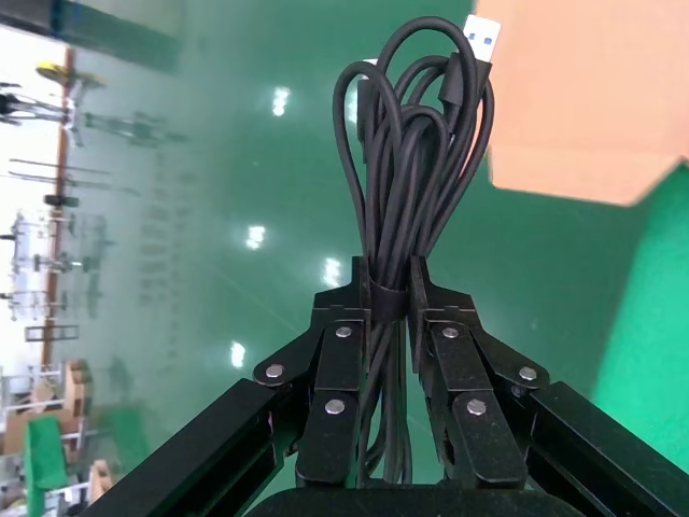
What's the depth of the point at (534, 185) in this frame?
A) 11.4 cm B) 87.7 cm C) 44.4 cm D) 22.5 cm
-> C) 44.4 cm
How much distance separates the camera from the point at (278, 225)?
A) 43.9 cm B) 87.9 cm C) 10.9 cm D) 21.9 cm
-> B) 87.9 cm
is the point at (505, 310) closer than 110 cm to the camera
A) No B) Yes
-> B) Yes
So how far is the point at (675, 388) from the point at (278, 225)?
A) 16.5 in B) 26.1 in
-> B) 26.1 in
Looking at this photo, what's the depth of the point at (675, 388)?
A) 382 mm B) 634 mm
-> A) 382 mm
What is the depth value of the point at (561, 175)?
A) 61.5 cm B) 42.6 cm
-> B) 42.6 cm
